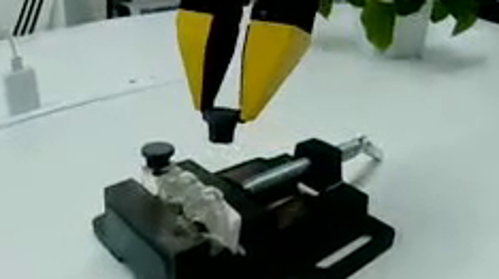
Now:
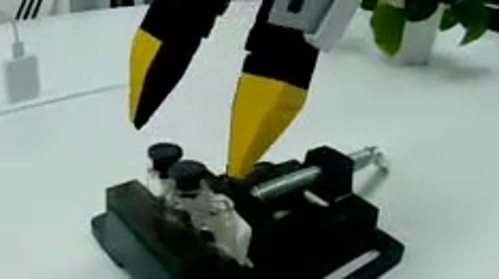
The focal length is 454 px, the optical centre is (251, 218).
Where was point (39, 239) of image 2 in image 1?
[42, 241]
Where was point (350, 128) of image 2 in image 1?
[340, 121]
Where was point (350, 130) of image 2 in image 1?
[340, 123]
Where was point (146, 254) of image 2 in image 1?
[144, 247]
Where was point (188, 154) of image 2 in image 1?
[179, 152]
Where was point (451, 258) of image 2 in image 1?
[444, 241]
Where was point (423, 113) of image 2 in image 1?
[416, 104]
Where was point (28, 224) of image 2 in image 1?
[31, 228]
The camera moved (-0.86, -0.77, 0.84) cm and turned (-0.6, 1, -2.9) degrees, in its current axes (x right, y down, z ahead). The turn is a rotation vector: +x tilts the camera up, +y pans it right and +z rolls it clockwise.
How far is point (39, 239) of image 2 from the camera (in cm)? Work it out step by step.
Same point in image 1: (42, 241)
Lens distortion: too large to triangulate
Depth by eye ≈ 25.2 cm
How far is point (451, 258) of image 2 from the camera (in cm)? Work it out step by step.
Same point in image 1: (444, 241)
Lens distortion: too large to triangulate
Depth by eye ≈ 27.3 cm
